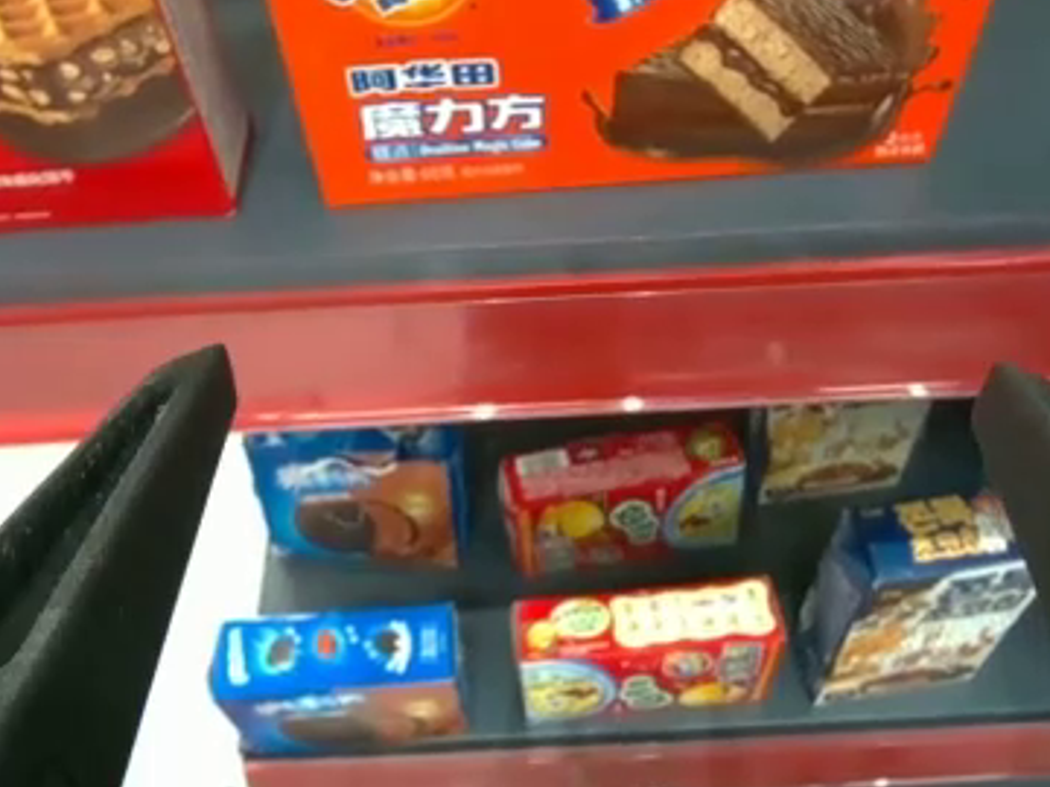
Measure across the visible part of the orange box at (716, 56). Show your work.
True size ≈ 16.3 cm
Edges: (284, 56), (969, 56)
Size in the image = 969 - 284 = 685 px
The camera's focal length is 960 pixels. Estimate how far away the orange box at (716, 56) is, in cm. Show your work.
Distance = focal length * true size / size in the image = 960 * 16.3 / 685 = 22.8 cm
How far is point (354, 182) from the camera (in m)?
0.245
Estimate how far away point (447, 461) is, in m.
0.570
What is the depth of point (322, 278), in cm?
23.9
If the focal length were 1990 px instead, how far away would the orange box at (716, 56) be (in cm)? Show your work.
Distance = focal length * true size / size in the image = 1990 * 16.3 / 685 = 47.4 cm
